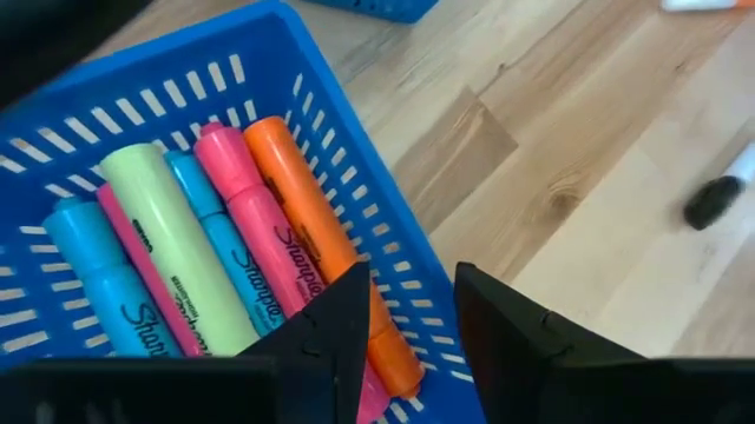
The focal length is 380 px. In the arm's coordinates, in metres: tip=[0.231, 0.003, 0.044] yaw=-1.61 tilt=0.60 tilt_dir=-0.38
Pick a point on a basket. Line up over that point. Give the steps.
Basket: at (234, 71)
Going straight down, the gripper lands at: (401, 284)
Gap right in the image ≈ -0.057 m
Gap up in the image ≈ 0.069 m
Image right, in the arm's axes = (cos(yaw), sin(yaw)) = (cos(-1.61), sin(-1.61)) = (-0.039, -0.999)
Image up, in the arm's axes = (-sin(yaw), cos(yaw)) = (0.999, -0.039)
Move = gap right · image right + gap up · image up = -0.057 · (-0.039, -0.999) + 0.069 · (0.999, -0.039) = (0.071, 0.054) m
New position = tip + move = (0.231, 0.003) + (0.071, 0.054) = (0.302, 0.057) m
Distance to move = √(0.071² + 0.054²) = 0.089 m
Lined up before moving (within 0.02 m)? 0.089 ≥ 0.02, so no
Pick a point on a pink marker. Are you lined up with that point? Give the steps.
Pink marker: at (106, 196)
Going straight down, the gripper lands at: (401, 284)
Gap right in the image ≈ -0.098 m
Gap up in the image ≈ 0.029 m
Image right, in the arm's axes = (cos(yaw), sin(yaw)) = (cos(-1.61), sin(-1.61)) = (-0.039, -0.999)
Image up, in the arm's axes = (-sin(yaw), cos(yaw)) = (0.999, -0.039)
Move = gap right · image right + gap up · image up = -0.098 · (-0.039, -0.999) + 0.029 · (0.999, -0.039) = (0.033, 0.097) m
New position = tip + move = (0.231, 0.003) + (0.033, 0.097) = (0.264, 0.100) m
Distance to move = √(0.033² + 0.097²) = 0.102 m
Lined up (within 0.02 m)? 0.102 ≥ 0.02, so no
